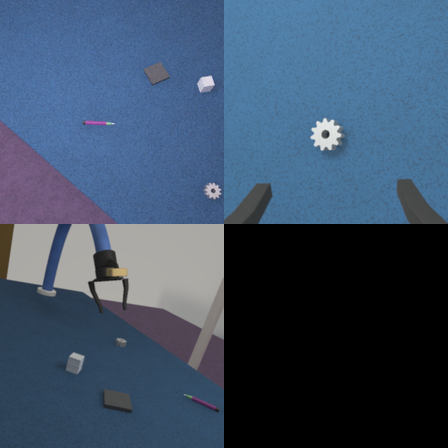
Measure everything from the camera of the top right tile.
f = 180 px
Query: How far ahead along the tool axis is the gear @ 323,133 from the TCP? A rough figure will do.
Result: 11 cm
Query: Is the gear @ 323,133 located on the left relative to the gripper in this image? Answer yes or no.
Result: Yes
